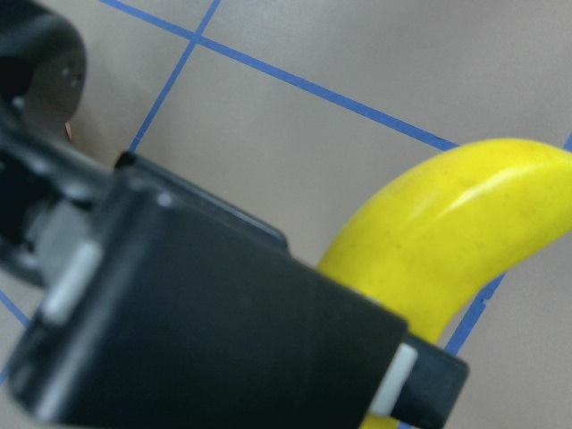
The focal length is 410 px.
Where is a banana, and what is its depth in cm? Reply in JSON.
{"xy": [475, 209], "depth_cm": 10.7}
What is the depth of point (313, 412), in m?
0.070
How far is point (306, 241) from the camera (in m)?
0.396
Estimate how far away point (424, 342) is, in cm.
10.3
